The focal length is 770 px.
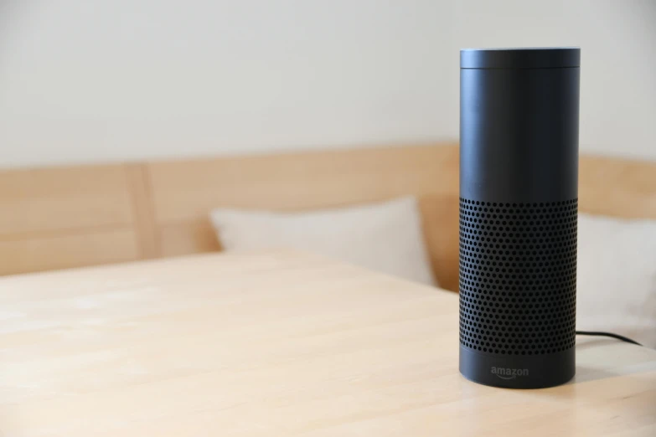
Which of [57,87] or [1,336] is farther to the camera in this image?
[57,87]

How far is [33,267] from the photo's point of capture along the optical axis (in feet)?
6.46

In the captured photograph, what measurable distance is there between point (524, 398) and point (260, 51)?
1.81 m

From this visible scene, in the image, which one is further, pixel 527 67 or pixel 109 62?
pixel 109 62

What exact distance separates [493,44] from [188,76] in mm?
966

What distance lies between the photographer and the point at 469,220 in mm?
689

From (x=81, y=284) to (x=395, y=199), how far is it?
1.29 m

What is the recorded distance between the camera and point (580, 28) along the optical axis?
6.91ft

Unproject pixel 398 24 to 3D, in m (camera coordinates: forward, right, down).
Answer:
(2.52, 0.23, -0.64)

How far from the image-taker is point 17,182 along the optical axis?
192 cm

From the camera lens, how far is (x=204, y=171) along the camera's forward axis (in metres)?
2.12

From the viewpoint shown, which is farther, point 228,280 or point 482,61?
point 228,280

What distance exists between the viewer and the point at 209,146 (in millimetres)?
2268

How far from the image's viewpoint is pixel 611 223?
5.69ft

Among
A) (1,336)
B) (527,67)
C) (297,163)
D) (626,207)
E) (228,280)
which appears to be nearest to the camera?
(527,67)

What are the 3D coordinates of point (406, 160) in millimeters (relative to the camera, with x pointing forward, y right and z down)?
(2387, 245, -181)

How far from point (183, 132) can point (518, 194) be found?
66.5 inches

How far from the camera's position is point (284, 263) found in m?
1.31

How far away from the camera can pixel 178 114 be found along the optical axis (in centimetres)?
221

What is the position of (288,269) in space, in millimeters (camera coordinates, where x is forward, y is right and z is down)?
(1259, -65, 83)

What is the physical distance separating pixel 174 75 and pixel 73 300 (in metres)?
1.21

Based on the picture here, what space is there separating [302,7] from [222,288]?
1429 millimetres

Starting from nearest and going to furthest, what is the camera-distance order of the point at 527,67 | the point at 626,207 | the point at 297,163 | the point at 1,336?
the point at 527,67, the point at 1,336, the point at 626,207, the point at 297,163
